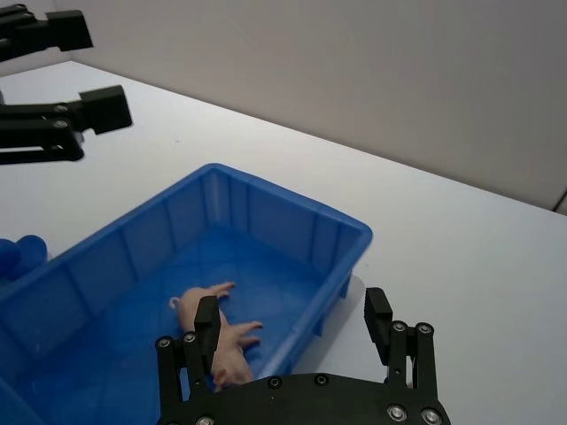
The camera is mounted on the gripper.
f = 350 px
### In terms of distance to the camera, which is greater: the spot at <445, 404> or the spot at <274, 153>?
Given the spot at <445, 404> and the spot at <274, 153>, the farther one from the lens is the spot at <274, 153>.

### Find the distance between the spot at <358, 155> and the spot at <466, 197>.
The distance of the spot at <358, 155> from the spot at <466, 197> is about 15.4 cm.

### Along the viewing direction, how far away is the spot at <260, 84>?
Relative to the camera, the spot at <260, 84> sits at a depth of 55.7 cm.

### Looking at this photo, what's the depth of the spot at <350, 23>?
The distance between the lens and the spot at <350, 23> is 44.1 cm.

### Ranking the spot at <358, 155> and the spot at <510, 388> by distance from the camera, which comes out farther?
For the spot at <358, 155> versus the spot at <510, 388>, the deeper object is the spot at <358, 155>.

